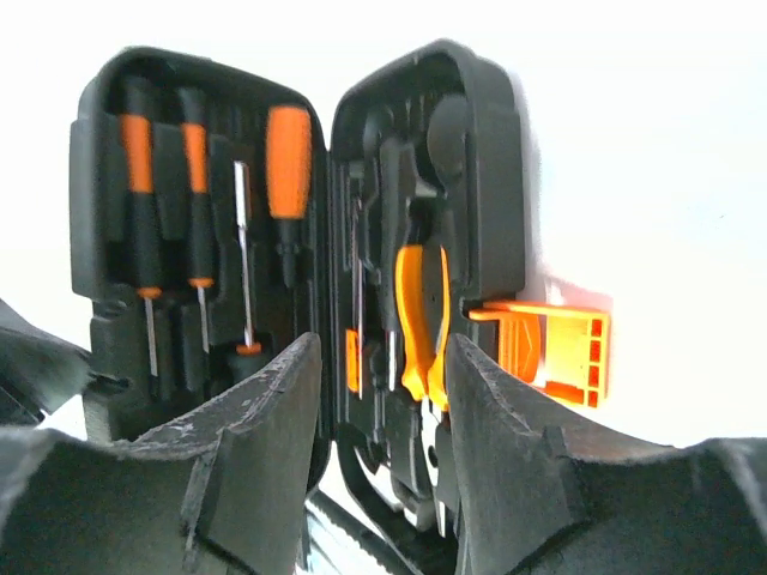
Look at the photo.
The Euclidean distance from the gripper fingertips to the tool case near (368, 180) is 13.8 cm.
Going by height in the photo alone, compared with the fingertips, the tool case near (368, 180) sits higher.
